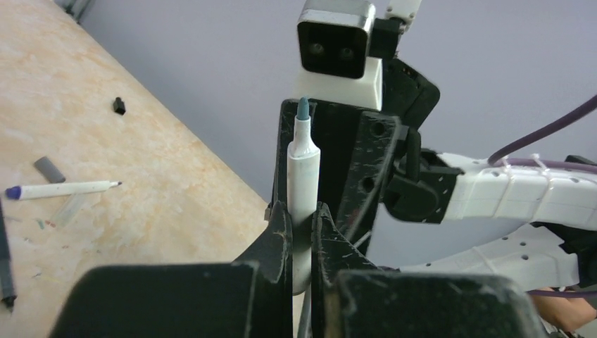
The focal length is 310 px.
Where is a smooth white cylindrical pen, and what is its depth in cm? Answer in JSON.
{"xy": [301, 163], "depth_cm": 11.2}
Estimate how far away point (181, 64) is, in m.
0.662
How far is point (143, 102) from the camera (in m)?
0.557
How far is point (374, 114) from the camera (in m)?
0.180
